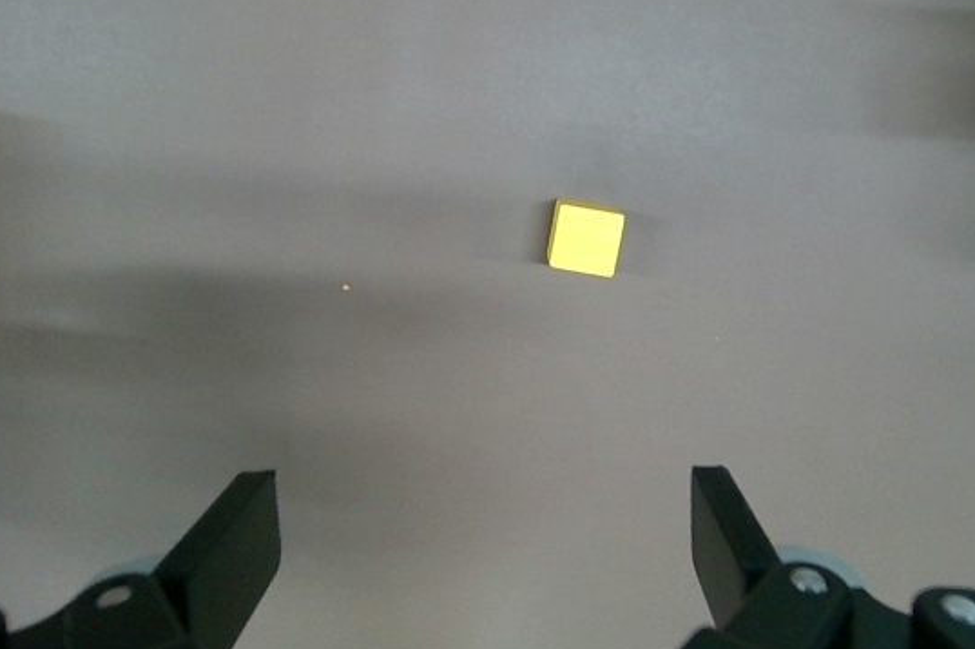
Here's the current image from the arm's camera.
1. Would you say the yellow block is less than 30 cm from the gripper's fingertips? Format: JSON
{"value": false}
